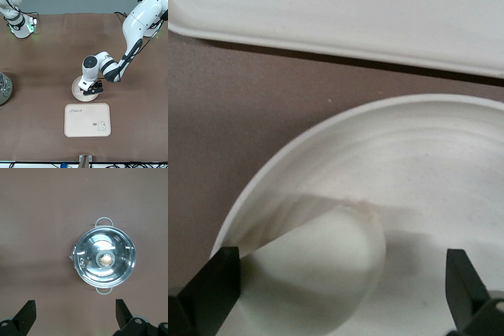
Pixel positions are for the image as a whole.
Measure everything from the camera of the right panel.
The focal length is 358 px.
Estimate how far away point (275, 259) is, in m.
0.142
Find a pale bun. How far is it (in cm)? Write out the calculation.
Pixel: (317, 280)
Opposite edges: (249, 315), (385, 239)
Span in the image = √((385 - 249)² + (315 - 239)²) = 156 px
Actual span ≈ 6.4 cm
Distance from the camera = focal length × actual span / span in the image = 358 × 6.4 / 156 = 14.7 cm
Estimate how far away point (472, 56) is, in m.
0.165
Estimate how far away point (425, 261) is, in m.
0.170
